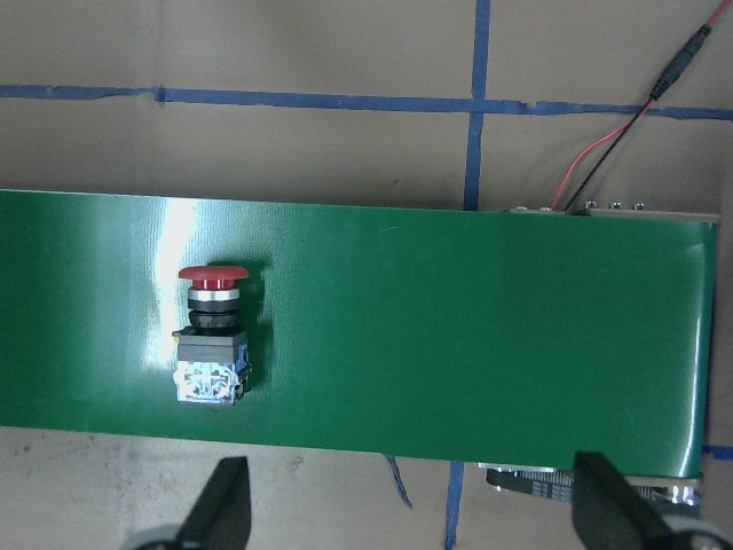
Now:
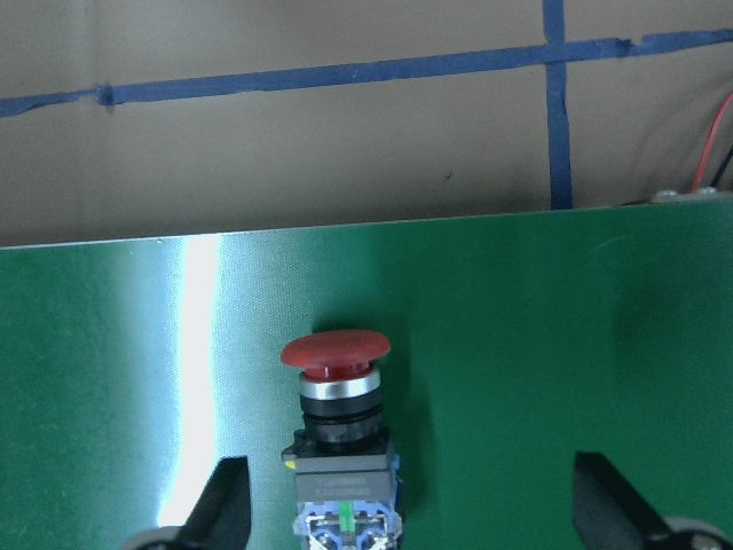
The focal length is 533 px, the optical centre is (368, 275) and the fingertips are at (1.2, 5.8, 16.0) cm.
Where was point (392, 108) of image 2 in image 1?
[362, 129]
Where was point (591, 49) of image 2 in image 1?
[501, 106]
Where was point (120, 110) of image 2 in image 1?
[169, 106]
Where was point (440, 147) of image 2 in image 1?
[392, 160]
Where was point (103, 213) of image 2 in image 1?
[147, 179]
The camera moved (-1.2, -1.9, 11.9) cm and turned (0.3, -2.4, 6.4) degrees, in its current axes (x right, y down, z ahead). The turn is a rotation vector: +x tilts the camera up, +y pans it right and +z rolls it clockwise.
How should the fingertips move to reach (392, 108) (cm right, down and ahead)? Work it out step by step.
In image 1: (362, 129)
Lens distortion: small
With the camera's turn undone = (362, 129) rotated by (-0.3, 2.4, -6.4) degrees = (368, 132)
Parallax in x = 368 - 392 = -24 px
Pixels from centre = 368 - 368 = 0 px
Depth = (focal length × move right - pixels from centre × move ahead) / parallax = (533 × (-1.2) - 0 × 11.9) / (-24) = (-639.6 - 0) / (-24) = -639.6 / (-24) = 26.7 cm
Right of the camera = (x - centre x) × depth / focal length = (392 - 368) × 26.7 / 533 = 1.2 cm
Down from the camera = (y - centre y) × depth / focal length = (108 - 275) × 26.7 / 533 = -8.4 cm
Offset = (right, down, depth) - fingertips = (1.2, -8.4, 26.7) - (1.2, 5.8, 16.0) = (0.0, -14.2, 10.7) cm
Is that point where the fingertips would close? no
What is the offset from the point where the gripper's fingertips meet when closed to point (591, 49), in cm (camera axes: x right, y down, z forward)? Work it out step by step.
In image 1: (501, 106)
Lens distortion: small
With the camera's turn undone = (501, 106) rotated by (-0.3, 2.4, -6.4) degrees = (505, 92)
Parallax in x = 505 - 591 = -86 px
Pixels from centre = 505 - 368 = 137 px
Depth = (focal length × move right - pixels from centre × move ahead) / parallax = (533 × (-1.2) - 137 × 11.9) / (-86) = (-639.6 - 1630.3) / (-86) = -2269.9 / (-86) = 26.4 cm
Right of the camera = (x - centre x) × depth / focal length = (591 - 368) × 26.4 / 533 = 11.0 cm
Down from the camera = (y - centre y) × depth / focal length = (49 - 275) × 26.4 / 533 = -11.2 cm
Offset = (right, down, depth) - fingertips = (11.0, -11.2, 26.4) - (1.2, 5.8, 16.0) = (9.8, -17.0, 10.4) cm
Is that point where the fingertips would close? no
